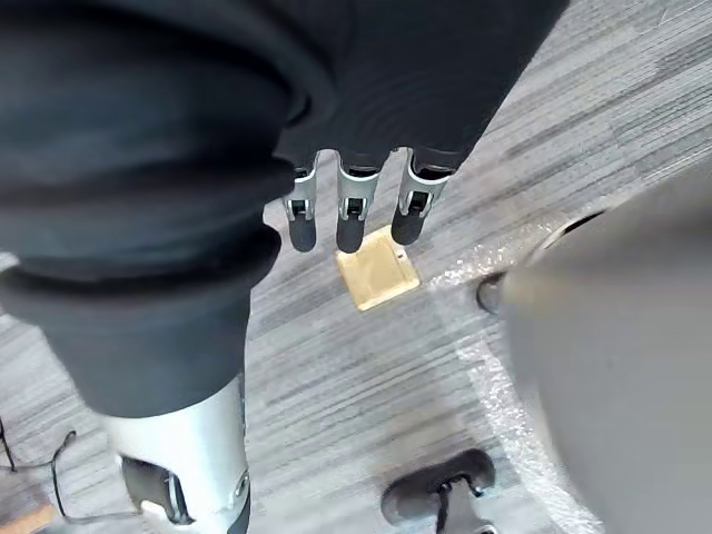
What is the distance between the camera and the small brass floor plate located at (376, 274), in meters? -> 0.576 m
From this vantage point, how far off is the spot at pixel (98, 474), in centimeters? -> 67.9 cm
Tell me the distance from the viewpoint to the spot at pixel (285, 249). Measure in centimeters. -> 61.0 cm
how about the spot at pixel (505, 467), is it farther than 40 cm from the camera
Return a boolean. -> true
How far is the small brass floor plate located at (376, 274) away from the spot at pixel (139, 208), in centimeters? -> 54.3 cm
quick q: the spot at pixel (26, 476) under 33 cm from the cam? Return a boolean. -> false
